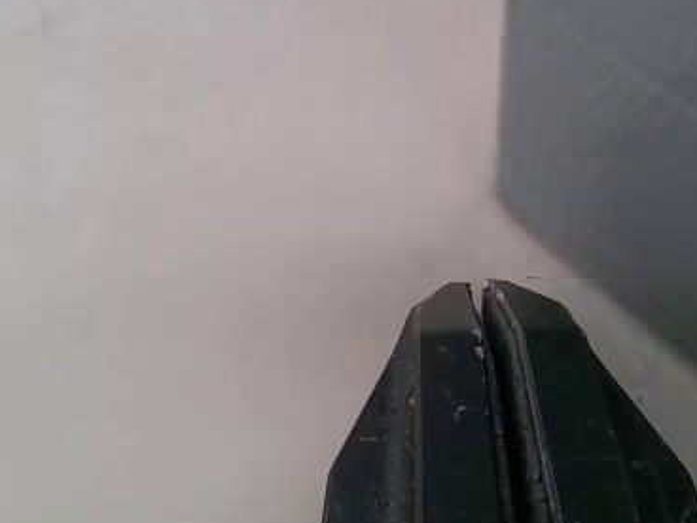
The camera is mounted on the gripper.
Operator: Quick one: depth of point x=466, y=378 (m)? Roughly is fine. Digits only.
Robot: 0.07
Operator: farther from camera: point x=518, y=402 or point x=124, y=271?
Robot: point x=124, y=271
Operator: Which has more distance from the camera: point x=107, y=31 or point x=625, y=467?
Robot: point x=107, y=31
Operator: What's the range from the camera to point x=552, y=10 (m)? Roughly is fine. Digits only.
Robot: 0.07
